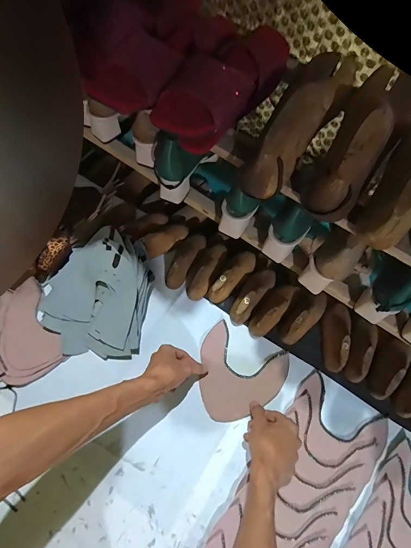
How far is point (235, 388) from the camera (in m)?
0.614
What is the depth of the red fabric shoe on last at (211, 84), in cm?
43.9
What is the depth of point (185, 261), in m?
0.666
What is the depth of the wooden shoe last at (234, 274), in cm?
67.0
